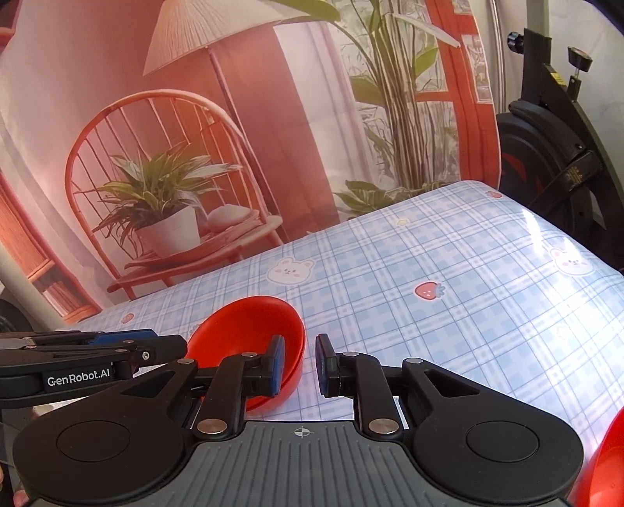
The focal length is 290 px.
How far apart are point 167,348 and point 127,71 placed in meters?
0.481

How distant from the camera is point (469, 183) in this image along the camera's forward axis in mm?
404

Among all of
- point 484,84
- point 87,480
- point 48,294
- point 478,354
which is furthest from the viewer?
point 48,294

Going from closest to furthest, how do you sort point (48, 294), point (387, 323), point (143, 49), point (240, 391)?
point (240, 391), point (387, 323), point (143, 49), point (48, 294)

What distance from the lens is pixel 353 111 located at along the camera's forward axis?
46.9 centimetres

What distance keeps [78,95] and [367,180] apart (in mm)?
607

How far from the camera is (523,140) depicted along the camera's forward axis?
19.23 inches

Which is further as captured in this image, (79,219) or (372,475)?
(79,219)

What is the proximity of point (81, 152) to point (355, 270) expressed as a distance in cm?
55.3

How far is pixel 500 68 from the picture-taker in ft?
1.958

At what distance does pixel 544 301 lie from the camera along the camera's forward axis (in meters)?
0.213

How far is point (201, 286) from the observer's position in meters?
0.437

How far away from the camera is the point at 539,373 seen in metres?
0.172

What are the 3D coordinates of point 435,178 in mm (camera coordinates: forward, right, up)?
(558, 295, 201)

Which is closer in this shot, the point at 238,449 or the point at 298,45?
the point at 238,449

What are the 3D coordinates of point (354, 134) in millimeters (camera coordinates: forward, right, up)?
(497, 105, 256)

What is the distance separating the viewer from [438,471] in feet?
0.131

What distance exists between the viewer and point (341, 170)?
54.6cm

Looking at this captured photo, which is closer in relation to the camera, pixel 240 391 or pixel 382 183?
pixel 240 391

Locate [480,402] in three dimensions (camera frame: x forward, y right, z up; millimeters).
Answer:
(57, 45, -32)

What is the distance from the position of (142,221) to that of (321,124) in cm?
40.3

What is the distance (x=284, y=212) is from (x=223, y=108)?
24.6 centimetres

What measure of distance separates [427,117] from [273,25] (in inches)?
12.98
